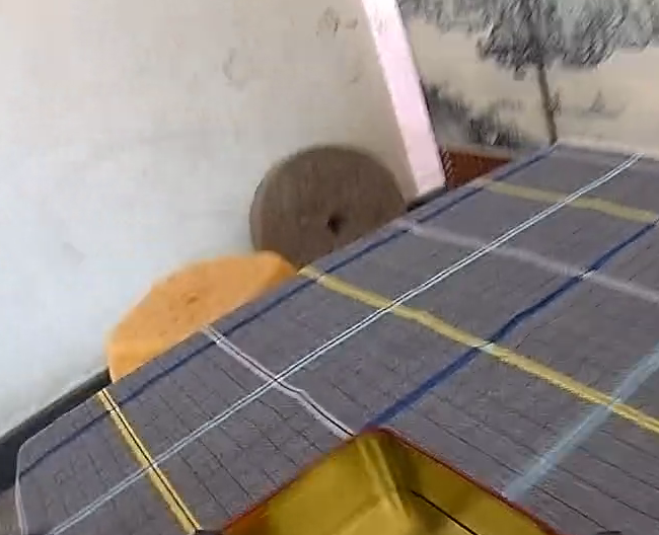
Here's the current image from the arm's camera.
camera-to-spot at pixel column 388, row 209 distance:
182.2 centimeters
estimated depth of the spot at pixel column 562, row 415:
33.5 centimeters
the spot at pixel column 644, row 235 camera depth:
48.5 centimeters
